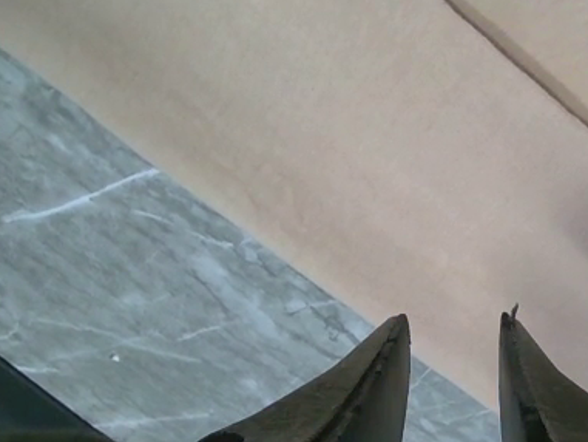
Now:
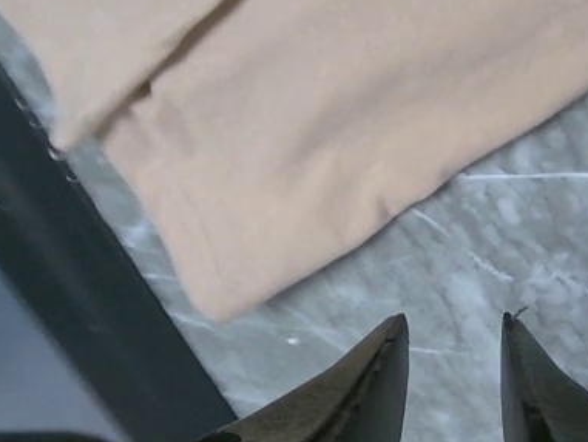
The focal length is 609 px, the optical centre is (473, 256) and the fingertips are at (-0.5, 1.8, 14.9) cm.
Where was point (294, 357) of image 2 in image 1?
[125, 373]
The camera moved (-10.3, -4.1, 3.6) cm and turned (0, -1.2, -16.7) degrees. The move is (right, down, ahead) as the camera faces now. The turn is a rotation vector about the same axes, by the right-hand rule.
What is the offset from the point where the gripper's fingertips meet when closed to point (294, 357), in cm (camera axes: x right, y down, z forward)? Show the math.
Match in image 1: (125, 373)
Lens distortion: small
Corrected for the turn = (125, 373) rotated by (0, 1.2, 16.7) degrees = (123, 270)
Shift in x = 123 - 294 = -171 px
Pixels from centre = 123 - 473 = -350 px
Depth = (focal length · move right - pixels from centre · move ahead) / shift = (609 · (-10.3) - (-350) · 3.6) / (-171) = (-6272.7 - (-1260)) / (-171) = -5012.7 / (-171) = 29.3 cm
Right of the camera = (x - centre x) · depth / focal length = (294 - 473) · 29.3 / 609 = -8.6 cm
Down from the camera = (y - centre y) · depth / focal length = (357 - 256) · 29.3 / 609 = 4.9 cm
From the fingertips = (right, down, depth) - fingertips = (-8.6, 4.9, 29.3) - (-0.5, 1.8, 14.9) = (-8.1, 3.1, 14.4) cm
Would the fingertips close on that exact spot? no
